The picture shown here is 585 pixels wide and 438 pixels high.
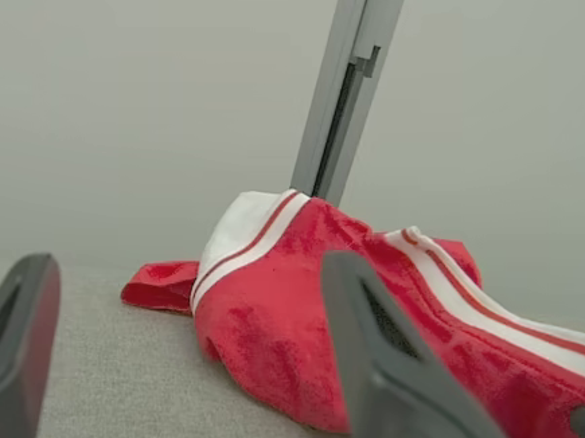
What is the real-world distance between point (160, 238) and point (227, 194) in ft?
0.31

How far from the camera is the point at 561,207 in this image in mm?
862

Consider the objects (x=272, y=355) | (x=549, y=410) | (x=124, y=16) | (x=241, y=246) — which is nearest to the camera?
(x=549, y=410)

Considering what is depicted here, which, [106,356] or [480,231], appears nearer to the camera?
[106,356]

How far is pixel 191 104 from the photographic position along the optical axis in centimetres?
70.5

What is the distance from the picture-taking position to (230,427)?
0.30 metres

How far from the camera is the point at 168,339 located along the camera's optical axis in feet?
1.20

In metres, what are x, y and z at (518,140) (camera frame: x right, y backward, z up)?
(0.260, -0.811, 0.091)

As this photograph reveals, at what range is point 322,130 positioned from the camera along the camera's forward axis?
759 millimetres

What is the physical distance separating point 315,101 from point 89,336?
0.46m

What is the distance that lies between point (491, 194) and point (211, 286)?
0.56 metres

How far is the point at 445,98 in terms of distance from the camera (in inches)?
30.33

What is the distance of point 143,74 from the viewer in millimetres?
679

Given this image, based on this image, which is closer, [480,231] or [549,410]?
[549,410]

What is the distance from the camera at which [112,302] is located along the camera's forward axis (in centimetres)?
39.1

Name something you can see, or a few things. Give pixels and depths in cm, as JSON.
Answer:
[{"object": "garment", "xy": [287, 329], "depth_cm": 32.4}]

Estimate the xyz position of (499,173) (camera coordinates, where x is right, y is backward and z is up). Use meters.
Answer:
(0.243, -0.825, 0.053)

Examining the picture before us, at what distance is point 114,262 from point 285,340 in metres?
0.48
